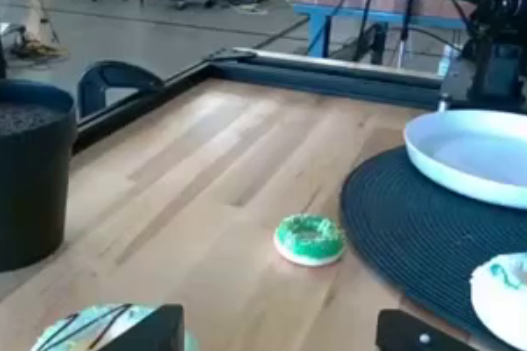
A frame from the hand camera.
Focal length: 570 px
With the gripper at the image centre, which of its sides is more likely to bump the round white plate at (520, 162), left or right? -> right
If something struck the round white plate at (520, 162) on its right as seen in the photo, would the round white plate at (520, 162) move toward the edge or the middle of the frame? -> the middle
